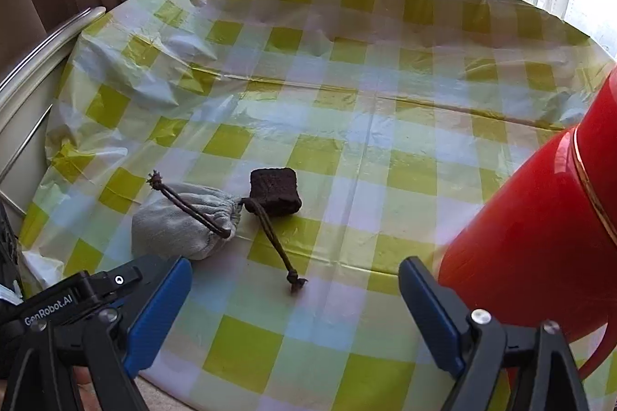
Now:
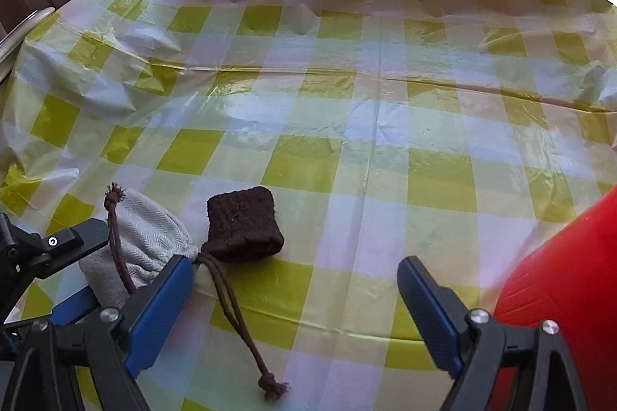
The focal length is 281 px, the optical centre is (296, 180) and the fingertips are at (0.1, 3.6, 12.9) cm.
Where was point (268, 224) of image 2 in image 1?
[293, 192]
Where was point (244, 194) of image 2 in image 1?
[278, 171]
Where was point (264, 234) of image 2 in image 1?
[290, 197]
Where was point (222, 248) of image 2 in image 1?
[262, 202]
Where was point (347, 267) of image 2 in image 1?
[344, 223]
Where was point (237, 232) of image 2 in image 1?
[273, 194]
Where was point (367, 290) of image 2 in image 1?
[356, 239]
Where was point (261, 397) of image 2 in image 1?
[287, 293]
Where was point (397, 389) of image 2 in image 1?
[376, 305]
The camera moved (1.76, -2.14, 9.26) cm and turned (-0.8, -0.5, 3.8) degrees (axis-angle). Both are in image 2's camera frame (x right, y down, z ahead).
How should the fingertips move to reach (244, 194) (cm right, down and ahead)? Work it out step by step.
In image 1: (278, 171)
Lens distortion: small
Corrected for the turn = (278, 171) rotated by (0.8, 0.5, -3.8) degrees = (280, 168)
Disparity in x = 280 - 244 = 36 px
Pixels from centre = 280 - 296 = -16 px
Depth = (focal length * move right - pixels from centre * move ahead) / disparity = (281 * 1.76 - (-16) * 9.26) / 36 = (494.56 - (-148.16)) / 36 = 642.72 / 36 = 17.9 cm
Right of the camera = (x - centre x) * depth / focal length = (244 - 296) * 17.9 / 281 = -3.3 cm
Down from the camera = (y - centre y) * depth / focal length = (194 - 180) * 17.9 / 281 = 0.9 cm
Offset = (right, down, depth) - fingertips = (-3.3, 0.9, 17.9) - (0.1, 3.6, 12.9) = (-3.4, -2.7, 5.0) cm
Between the fingers? no
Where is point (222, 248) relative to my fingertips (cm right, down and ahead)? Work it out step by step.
In image 1: (262, 202)
Lens distortion: small
Corrected for the turn = (262, 202) rotated by (0.8, 0.5, -3.8) degrees = (266, 200)
Disparity in y = 200 - 248 = -48 px
Pixels from centre = 200 - 180 = 20 px
Depth = (focal length * move down - pixels from centre * move ahead) / disparity = (281 * (-2.14) - 20 * 9.26) / (-48) = (-601.34 - 185.2) / (-48) = -786.54 / (-48) = 16.4 cm
Right of the camera ≈ -4.5 cm
Down from the camera ≈ 4.1 cm
Offset = (right, down, depth) - fingertips = (-4.5, 4.1, 16.4) - (0.1, 3.6, 12.9) = (-4.6, 0.5, 3.5) cm
Between the fingers? no
